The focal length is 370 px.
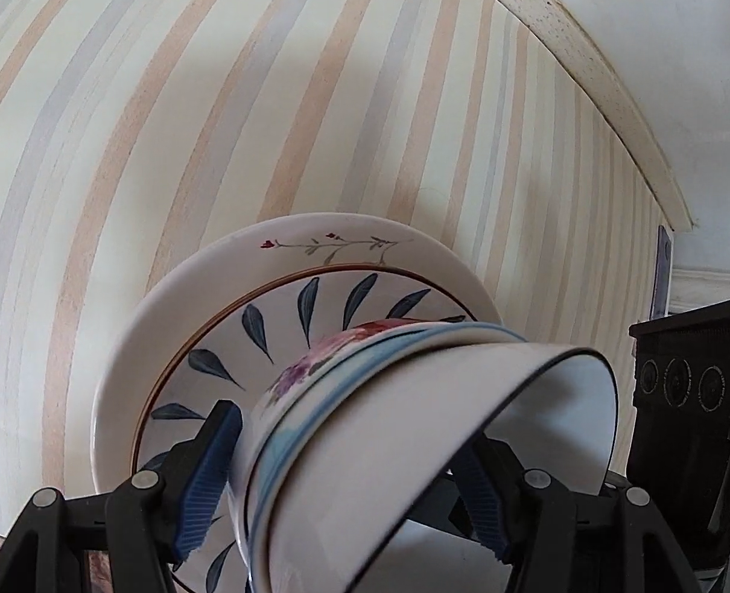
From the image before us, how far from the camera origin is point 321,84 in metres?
0.185

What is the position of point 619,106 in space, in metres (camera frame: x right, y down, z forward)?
(0.310, -0.227, 0.321)

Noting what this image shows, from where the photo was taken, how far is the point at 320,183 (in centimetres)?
19.1

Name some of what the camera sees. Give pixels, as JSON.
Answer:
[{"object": "blue-leaf plate", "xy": [227, 356]}, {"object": "larger white plate", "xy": [215, 271]}]

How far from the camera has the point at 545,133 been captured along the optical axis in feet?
0.929

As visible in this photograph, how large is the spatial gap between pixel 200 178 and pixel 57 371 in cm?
12.0

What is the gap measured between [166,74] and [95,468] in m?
0.186

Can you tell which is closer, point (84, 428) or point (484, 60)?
point (84, 428)

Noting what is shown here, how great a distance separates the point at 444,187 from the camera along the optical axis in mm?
233

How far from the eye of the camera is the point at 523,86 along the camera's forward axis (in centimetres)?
26.6

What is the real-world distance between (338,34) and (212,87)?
8.7 centimetres

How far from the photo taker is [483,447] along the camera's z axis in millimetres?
91

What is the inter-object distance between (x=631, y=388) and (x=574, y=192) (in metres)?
0.364

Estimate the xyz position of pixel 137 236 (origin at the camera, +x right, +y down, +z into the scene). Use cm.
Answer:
(-10.6, -2.9, 14.8)

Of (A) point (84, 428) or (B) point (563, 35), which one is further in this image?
(B) point (563, 35)

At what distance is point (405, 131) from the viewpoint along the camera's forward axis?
21.4 cm

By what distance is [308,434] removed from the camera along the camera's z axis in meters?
0.079
